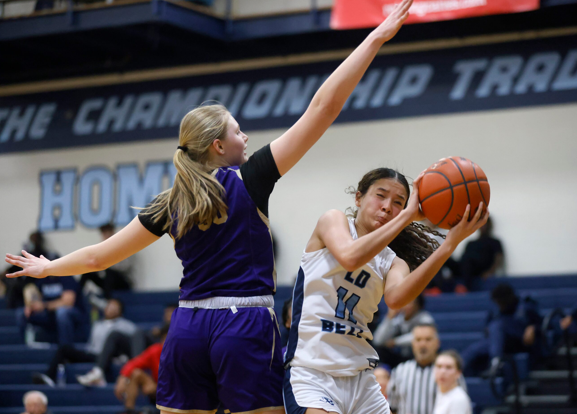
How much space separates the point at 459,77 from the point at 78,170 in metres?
8.02

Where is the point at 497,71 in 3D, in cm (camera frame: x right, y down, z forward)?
(313, -203, 2053)

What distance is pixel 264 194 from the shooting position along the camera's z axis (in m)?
4.84

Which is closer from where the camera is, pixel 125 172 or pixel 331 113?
pixel 331 113

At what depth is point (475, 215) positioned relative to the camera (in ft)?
15.8

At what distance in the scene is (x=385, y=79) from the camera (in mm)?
21812

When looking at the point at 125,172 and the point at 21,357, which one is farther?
the point at 125,172

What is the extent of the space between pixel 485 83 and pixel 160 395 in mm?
16264

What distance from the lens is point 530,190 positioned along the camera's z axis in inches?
793

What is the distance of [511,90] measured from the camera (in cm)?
2039

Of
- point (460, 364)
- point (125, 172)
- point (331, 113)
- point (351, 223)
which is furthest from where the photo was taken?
point (125, 172)

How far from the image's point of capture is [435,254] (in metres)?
4.78

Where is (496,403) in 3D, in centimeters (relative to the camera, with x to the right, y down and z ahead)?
(205, 194, 1345)

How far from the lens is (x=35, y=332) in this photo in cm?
2064

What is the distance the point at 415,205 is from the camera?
15.5 feet

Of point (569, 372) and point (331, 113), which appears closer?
point (331, 113)

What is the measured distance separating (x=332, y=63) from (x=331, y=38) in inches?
26.9

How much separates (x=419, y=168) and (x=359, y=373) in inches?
622

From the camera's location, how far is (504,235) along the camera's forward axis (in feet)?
66.0

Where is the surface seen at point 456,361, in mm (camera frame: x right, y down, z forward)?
(1335, 1230, 10843)

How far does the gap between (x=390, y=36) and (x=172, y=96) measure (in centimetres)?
1971

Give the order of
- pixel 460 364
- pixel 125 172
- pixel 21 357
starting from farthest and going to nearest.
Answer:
pixel 125 172 > pixel 21 357 > pixel 460 364

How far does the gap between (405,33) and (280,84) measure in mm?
2900
